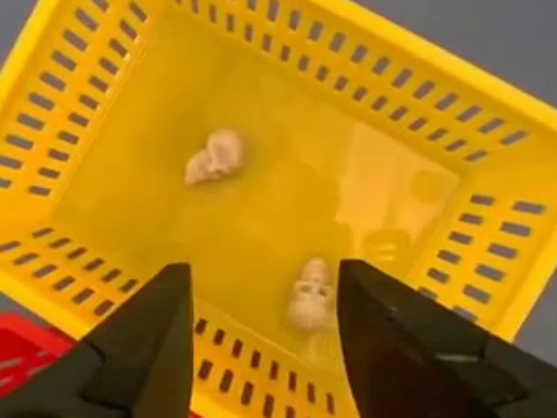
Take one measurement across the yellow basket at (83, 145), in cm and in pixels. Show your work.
Physical span ≈ 15.2 cm
Edge pixels: (15, 48), (510, 340)
Span in pixels = √((510 - 15)² + (340 - 48)²) = 575 px
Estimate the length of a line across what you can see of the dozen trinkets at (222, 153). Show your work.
Physical span ≈ 2.2 cm
Edge pixels: (198, 183), (238, 136)
Span in pixels = √((238 - 198)² + (183 - 136)²) = 62 px
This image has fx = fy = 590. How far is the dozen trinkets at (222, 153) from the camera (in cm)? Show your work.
Distance from the camera = focal length · physical span / span in pixels = 590 · 2.2 / 62 = 20.9 cm
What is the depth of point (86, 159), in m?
0.217
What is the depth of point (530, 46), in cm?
21.0
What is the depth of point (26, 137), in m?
0.182
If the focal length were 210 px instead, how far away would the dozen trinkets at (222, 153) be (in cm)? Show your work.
Distance from the camera = focal length · physical span / span in pixels = 210 · 2.2 / 62 = 7.5 cm
